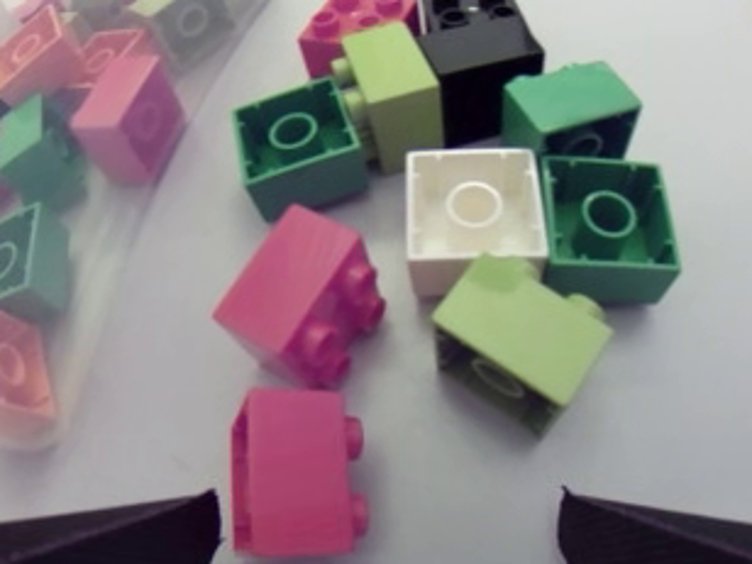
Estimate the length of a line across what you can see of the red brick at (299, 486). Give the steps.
Physical span ≈ 3.0 cm
Endpoints: (299, 389), (299, 555)
Apparent span = 555 − 389 = 166 px
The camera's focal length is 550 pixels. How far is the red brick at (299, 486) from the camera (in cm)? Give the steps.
Distance from the camera = focal length × physical span ÷ apparent span = 550 × 3.0 ÷ 166 = 9.9 cm
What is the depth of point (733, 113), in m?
0.152
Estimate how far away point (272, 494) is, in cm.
9.5
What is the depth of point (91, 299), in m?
0.149
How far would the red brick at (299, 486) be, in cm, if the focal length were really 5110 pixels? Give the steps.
Distance from the camera = focal length × physical span ÷ apparent span = 5110 × 3.0 ÷ 166 = 92.3 cm
